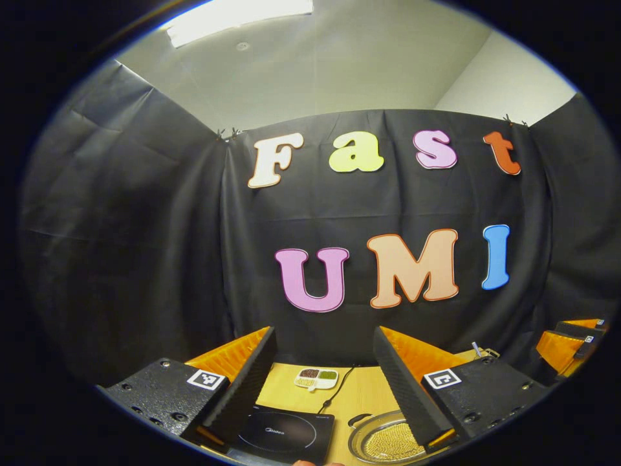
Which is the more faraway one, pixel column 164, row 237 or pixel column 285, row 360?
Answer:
Pixel column 285, row 360, I'd say.
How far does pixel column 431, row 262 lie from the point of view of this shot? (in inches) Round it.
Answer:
About 26 in from the camera.
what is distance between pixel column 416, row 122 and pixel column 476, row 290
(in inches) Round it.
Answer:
Approximately 35 in.
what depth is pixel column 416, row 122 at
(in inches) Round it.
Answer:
Maybe 30 in.
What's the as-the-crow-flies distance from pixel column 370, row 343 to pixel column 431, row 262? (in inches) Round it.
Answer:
Best guess: 17 in.
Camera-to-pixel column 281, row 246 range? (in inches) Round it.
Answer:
Close to 33 in.
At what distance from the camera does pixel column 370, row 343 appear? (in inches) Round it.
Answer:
That's 27 in.
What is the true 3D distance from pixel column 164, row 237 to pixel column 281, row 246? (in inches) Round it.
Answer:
Approximately 19 in.
